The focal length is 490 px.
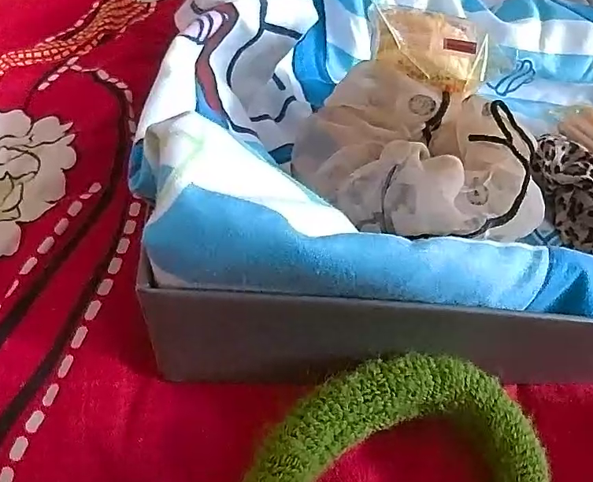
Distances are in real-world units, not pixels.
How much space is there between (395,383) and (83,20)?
0.264 metres

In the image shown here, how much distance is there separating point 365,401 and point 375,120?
0.290ft

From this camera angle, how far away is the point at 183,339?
10.3 centimetres

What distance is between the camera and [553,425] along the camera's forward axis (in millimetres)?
117

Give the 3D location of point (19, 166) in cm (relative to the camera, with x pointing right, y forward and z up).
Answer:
(-10.3, 16.0, 3.4)

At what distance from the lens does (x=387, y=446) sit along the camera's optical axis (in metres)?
0.108

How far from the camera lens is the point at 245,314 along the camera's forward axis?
0.099m

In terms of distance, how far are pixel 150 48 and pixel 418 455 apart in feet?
0.709

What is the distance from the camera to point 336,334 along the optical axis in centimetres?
10.5

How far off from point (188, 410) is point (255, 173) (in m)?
0.059

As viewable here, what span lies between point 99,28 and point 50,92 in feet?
0.233

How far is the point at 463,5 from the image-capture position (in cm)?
23.4

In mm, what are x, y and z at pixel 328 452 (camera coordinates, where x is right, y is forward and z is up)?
(7, 97, -45)

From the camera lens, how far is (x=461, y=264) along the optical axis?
10.2 cm

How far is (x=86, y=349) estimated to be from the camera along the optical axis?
11.7 cm

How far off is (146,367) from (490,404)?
0.287 feet

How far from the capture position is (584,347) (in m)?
0.112

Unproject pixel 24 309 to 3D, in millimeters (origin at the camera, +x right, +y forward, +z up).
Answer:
(-78, 122, -15)
